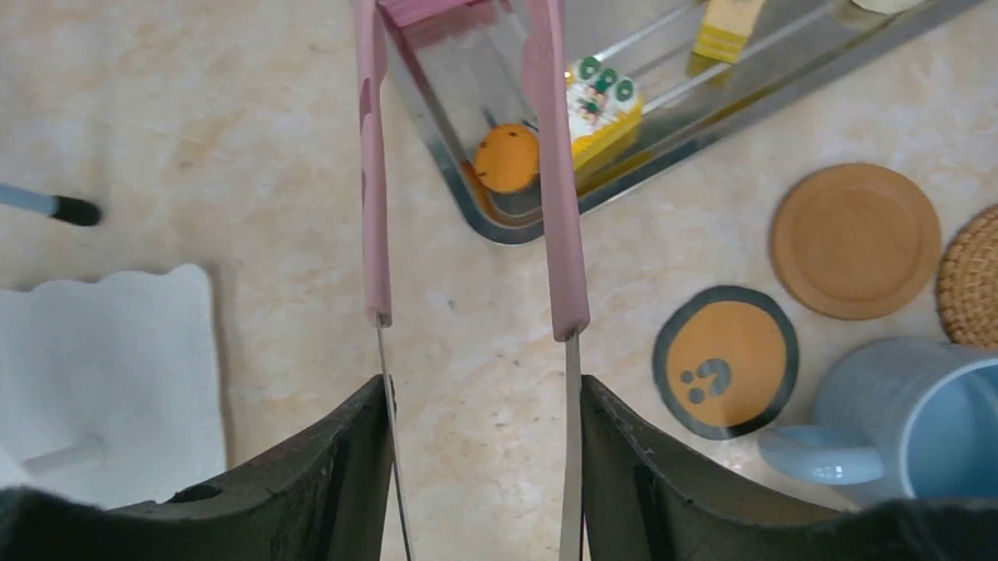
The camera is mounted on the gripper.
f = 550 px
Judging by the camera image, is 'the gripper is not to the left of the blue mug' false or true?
false

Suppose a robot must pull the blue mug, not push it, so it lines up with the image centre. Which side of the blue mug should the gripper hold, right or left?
left

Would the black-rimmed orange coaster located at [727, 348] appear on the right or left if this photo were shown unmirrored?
right

